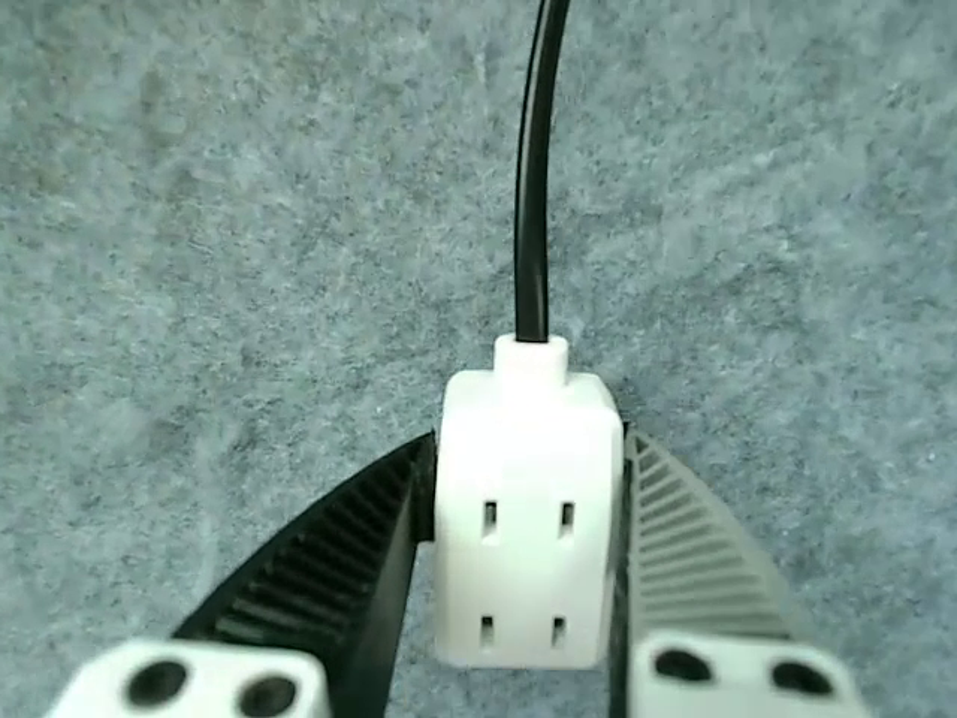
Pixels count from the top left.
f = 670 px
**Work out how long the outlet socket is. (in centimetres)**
6 centimetres.

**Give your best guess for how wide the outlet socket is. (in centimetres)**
3 centimetres.

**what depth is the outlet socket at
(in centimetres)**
11 centimetres.

